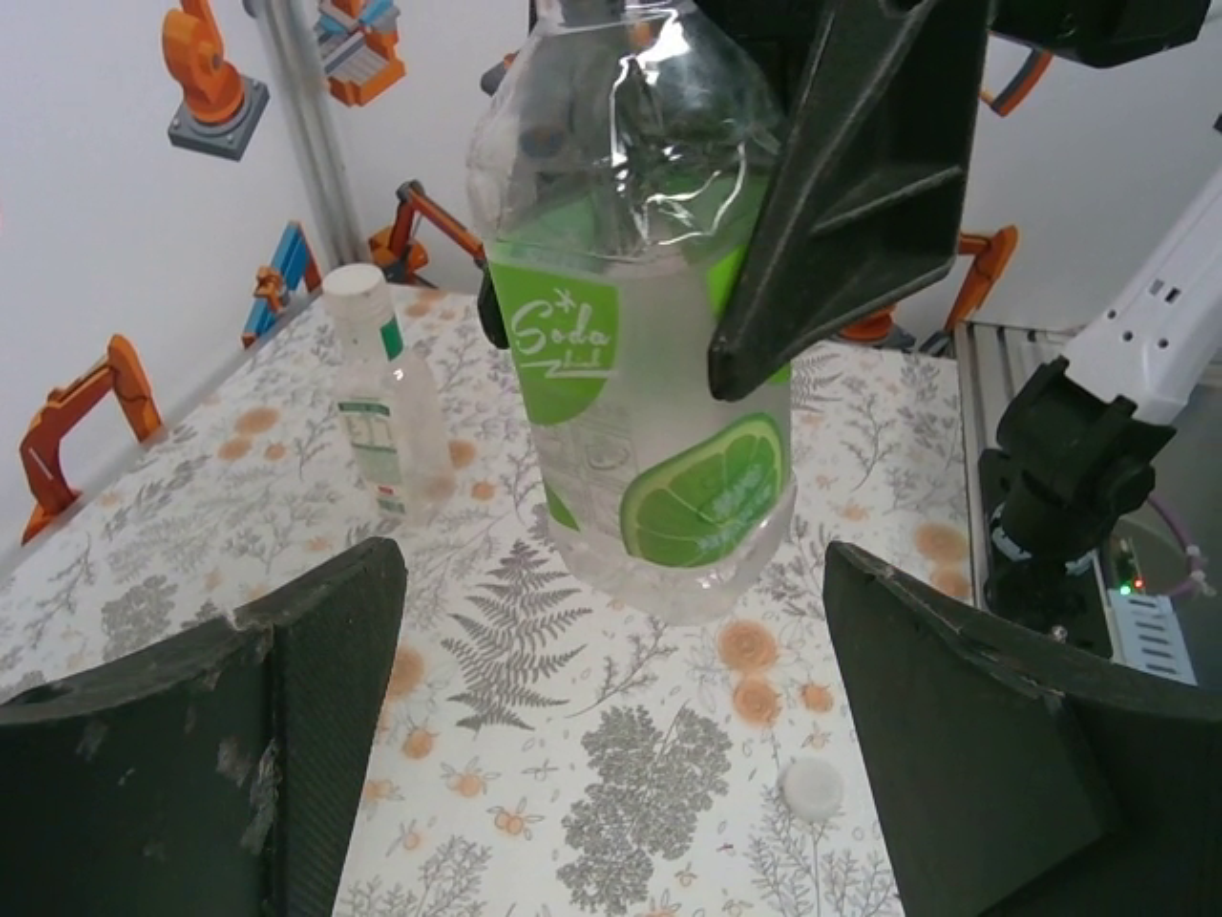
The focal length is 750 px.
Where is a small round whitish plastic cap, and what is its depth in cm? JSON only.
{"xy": [816, 788], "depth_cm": 43.2}
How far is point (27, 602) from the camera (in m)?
0.55
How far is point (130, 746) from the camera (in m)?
0.07
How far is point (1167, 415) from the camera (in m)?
0.43
